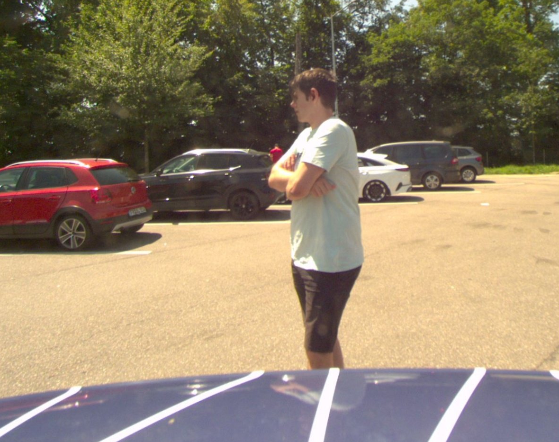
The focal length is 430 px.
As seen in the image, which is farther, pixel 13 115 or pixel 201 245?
pixel 13 115

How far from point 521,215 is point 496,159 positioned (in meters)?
25.5

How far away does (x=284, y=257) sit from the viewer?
6.95ft

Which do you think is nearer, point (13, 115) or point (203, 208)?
point (203, 208)

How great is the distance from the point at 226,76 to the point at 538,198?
55.2 feet

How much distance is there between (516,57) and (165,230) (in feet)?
83.2

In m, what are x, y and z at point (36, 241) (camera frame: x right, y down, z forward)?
(-3.74, 0.26, 7.51)

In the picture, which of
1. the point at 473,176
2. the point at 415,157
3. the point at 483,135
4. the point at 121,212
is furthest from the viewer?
the point at 483,135

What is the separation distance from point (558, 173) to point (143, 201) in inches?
777

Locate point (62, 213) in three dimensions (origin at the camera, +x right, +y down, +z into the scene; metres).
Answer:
(-3.33, -0.17, 7.39)

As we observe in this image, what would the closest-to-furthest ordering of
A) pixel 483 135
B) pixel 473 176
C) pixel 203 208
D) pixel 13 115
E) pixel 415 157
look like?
pixel 203 208 → pixel 415 157 → pixel 473 176 → pixel 13 115 → pixel 483 135

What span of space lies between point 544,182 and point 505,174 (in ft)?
9.99

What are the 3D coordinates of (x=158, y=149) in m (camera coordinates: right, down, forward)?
(-6.04, -3.78, 23.18)

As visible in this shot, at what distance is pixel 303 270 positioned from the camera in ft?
6.75

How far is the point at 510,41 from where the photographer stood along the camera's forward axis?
27.7m

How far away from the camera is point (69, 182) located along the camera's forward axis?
24.4 ft

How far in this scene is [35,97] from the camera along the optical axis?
22.0 metres

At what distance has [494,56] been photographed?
25.4 meters

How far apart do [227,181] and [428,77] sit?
24.5m

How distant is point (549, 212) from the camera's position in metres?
9.43

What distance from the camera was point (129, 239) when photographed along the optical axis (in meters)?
8.79

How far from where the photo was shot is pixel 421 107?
26.7 meters

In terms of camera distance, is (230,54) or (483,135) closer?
(230,54)
